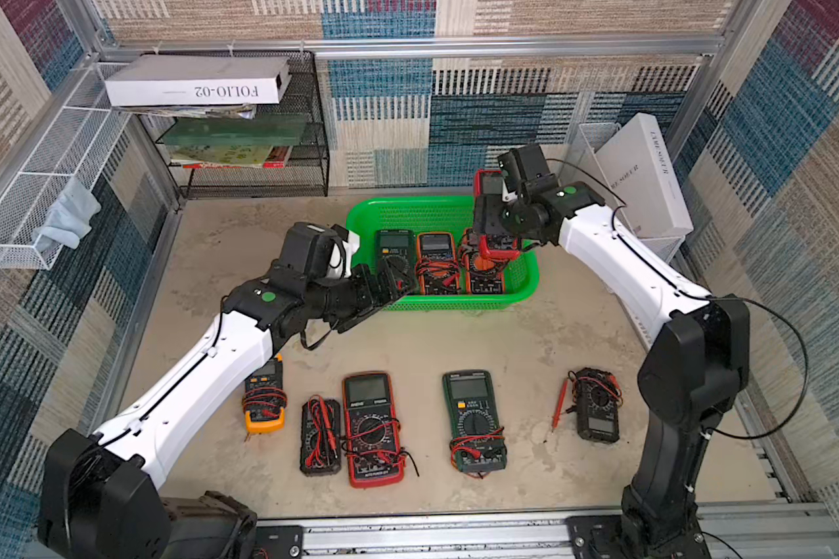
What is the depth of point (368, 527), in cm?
78.4
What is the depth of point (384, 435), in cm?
82.9
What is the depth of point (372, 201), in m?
1.082
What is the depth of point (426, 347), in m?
0.975
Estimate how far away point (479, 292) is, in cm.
101.1
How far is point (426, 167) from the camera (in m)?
1.230
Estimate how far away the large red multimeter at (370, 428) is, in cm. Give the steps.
Opposite edges: (342, 433), (399, 423)
Real span ~ 9.6 cm
Apparent span = sqrt((399 - 342)**2 + (433 - 423)**2) = 58 px
Focal length ~ 500 px
Distance = focal length * real span / apparent span = 500 * 9.6 / 58 = 82.8 cm
